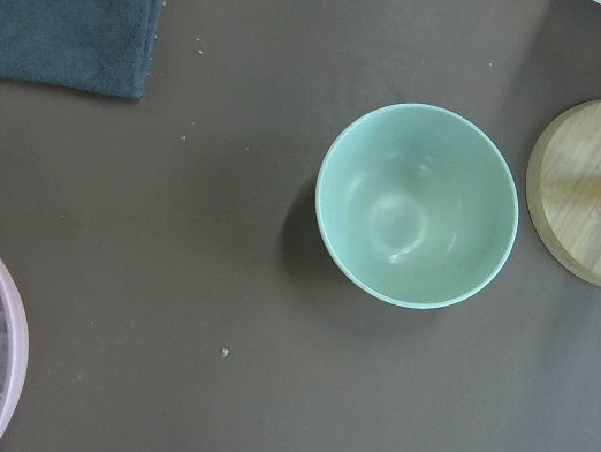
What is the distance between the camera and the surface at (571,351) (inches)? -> It's about 15.6 inches away.
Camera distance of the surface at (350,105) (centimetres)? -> The camera is 40.9 centimetres from the surface at (350,105).
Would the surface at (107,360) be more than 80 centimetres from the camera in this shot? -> no
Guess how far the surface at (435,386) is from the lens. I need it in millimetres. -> About 380 millimetres.
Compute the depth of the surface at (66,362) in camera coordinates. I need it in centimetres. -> The depth is 35.5 centimetres.
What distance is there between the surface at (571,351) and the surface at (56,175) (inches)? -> About 15.6 inches, straight-line.
